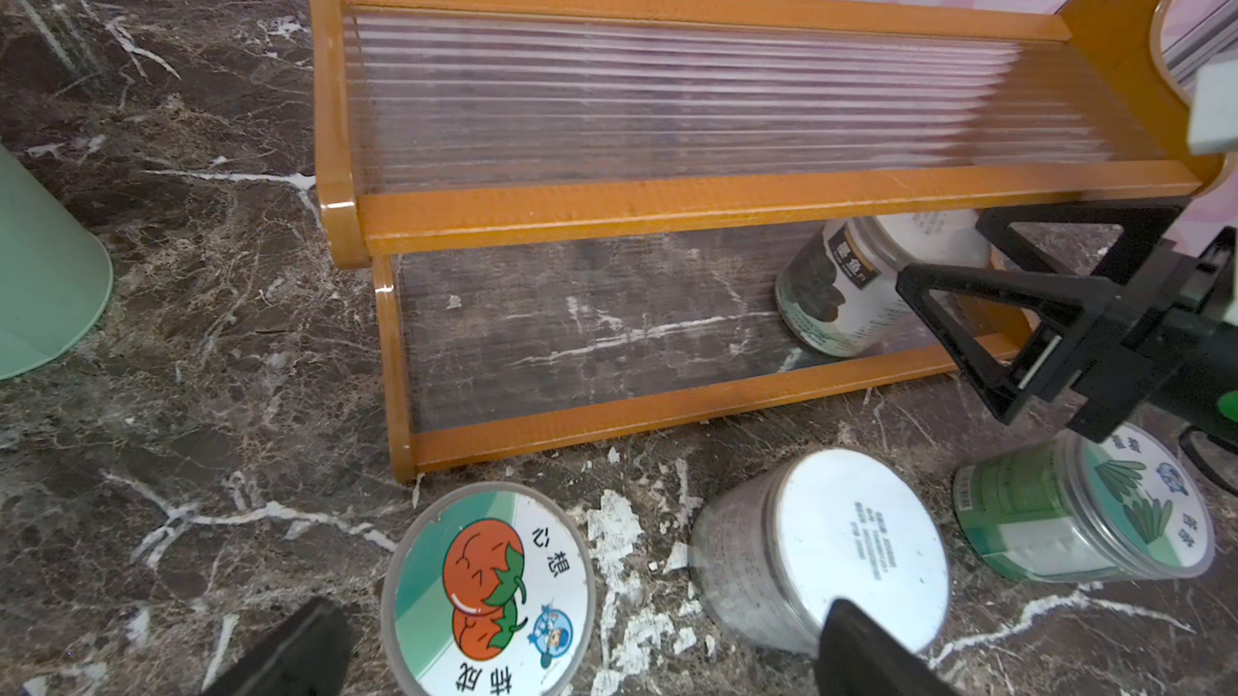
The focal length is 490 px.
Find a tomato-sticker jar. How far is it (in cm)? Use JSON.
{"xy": [489, 588], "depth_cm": 19.2}
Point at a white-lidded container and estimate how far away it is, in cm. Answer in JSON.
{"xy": [821, 534], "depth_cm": 21.5}
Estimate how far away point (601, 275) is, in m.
0.367
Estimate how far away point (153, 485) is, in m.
0.259
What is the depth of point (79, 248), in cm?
27.7
